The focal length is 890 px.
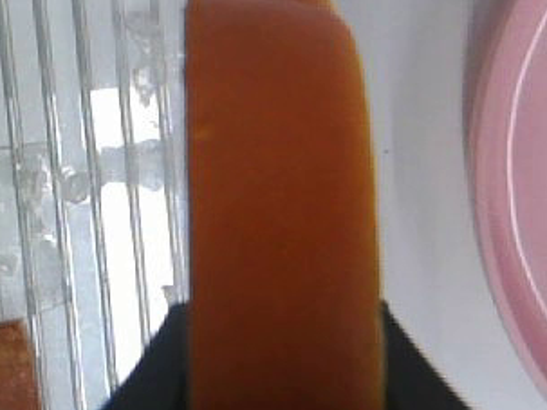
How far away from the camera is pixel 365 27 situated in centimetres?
25.8

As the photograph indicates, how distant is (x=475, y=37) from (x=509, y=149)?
0.035m

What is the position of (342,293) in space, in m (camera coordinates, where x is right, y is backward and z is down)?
(0.006, -0.084, 0.008)

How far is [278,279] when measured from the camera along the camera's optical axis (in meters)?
0.083

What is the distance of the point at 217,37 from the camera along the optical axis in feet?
0.295

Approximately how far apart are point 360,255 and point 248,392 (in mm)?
16

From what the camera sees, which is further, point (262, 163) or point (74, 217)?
point (74, 217)

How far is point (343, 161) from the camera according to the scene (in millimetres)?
86

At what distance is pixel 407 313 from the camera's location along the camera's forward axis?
276 millimetres

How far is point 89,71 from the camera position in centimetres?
25.7

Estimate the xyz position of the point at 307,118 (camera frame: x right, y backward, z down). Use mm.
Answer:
(3, -86, -8)

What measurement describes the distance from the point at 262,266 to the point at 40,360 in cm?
20.7

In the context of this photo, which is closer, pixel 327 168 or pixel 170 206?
pixel 327 168

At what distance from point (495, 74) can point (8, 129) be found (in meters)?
0.140

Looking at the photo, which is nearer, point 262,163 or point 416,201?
point 262,163

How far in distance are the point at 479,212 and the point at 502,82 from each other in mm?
37

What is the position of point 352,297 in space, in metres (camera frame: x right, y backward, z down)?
(0.007, -0.085, 0.009)

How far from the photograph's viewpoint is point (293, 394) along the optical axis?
0.083m

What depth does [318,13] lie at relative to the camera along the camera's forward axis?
0.096 m

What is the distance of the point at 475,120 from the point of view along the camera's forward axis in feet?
0.822
